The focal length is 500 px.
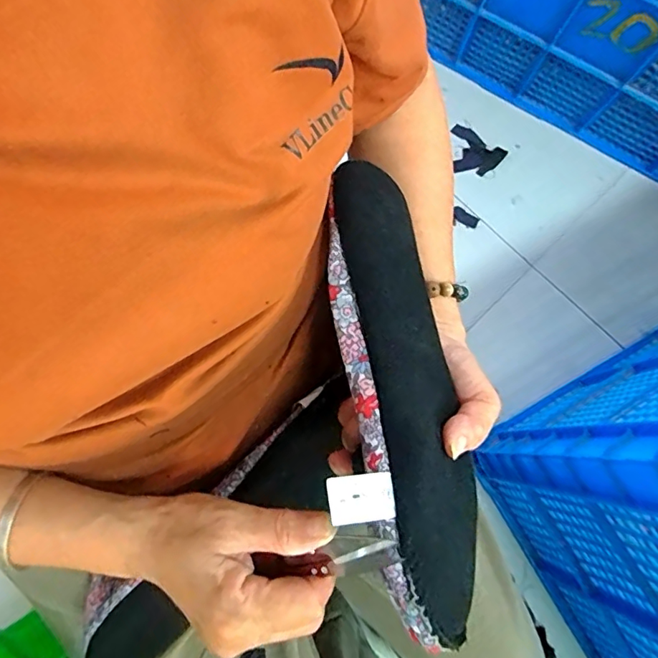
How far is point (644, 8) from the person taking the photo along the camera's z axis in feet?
2.38

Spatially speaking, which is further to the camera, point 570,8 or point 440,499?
point 570,8

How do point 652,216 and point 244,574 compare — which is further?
point 652,216

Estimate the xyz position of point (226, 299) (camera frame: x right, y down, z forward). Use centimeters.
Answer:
(-4.6, -1.4, 22.2)

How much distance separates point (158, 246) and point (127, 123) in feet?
0.16

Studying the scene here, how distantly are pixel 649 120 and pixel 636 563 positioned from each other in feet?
2.41

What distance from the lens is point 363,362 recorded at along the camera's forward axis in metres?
0.27

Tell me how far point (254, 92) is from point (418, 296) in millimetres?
178

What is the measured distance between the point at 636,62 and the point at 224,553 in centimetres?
94.3

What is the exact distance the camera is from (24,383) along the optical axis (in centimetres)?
19.6

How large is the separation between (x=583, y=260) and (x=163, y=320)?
2.997 ft

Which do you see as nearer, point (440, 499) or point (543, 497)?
point (440, 499)

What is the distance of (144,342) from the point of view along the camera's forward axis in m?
0.21

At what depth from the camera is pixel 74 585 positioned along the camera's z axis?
355mm

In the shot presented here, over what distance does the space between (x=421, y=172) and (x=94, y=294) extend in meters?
0.24

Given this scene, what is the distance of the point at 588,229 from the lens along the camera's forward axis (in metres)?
0.95

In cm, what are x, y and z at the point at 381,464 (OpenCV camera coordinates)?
(2.5, 6.5, 25.1)

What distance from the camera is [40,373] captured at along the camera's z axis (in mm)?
198

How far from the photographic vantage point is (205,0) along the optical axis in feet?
0.52

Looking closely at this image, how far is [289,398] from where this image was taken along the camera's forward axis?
36.9cm

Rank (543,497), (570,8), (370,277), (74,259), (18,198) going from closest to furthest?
(18,198) → (74,259) → (370,277) → (543,497) → (570,8)

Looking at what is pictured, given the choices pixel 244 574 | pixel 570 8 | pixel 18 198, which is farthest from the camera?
pixel 570 8

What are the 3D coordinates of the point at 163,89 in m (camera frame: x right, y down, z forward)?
(-0.061, -0.088, 0.173)
